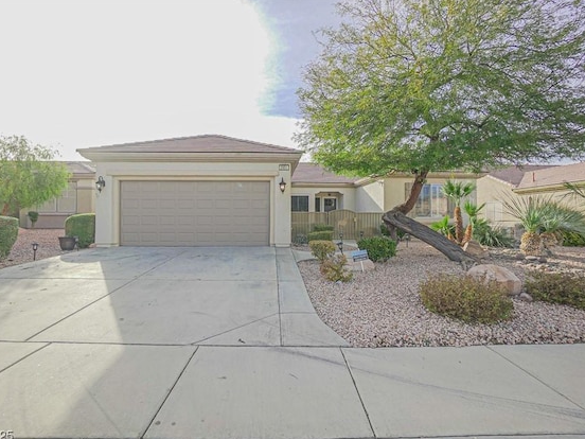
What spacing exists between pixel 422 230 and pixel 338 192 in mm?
11973

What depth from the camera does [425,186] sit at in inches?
643

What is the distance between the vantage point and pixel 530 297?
5.17 m

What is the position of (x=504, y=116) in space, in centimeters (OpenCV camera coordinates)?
(441, -214, 647)

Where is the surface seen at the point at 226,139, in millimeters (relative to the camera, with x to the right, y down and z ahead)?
(-2815, -3404, 13265)

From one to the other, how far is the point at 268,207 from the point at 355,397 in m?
9.00

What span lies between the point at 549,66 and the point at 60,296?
1033cm

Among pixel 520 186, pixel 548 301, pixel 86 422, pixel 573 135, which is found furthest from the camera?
pixel 520 186

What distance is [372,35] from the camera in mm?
7251

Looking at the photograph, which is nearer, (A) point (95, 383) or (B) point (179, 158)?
(A) point (95, 383)

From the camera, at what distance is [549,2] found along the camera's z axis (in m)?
6.23

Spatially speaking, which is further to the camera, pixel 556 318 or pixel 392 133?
pixel 392 133

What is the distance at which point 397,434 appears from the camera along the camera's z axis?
228 centimetres

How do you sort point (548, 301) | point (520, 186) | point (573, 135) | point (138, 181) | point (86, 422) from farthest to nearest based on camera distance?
point (520, 186)
point (138, 181)
point (573, 135)
point (548, 301)
point (86, 422)

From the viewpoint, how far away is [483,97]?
662 centimetres

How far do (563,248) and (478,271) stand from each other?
8.37 meters

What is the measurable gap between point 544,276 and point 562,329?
145 centimetres

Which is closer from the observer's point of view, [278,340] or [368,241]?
[278,340]

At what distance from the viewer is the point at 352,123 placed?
7.08 m

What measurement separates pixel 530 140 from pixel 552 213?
13.2 ft

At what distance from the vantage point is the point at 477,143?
6755 millimetres

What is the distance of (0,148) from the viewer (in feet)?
44.4

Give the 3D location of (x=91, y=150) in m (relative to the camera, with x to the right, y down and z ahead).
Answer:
(-7.01, -2.42, 10.87)
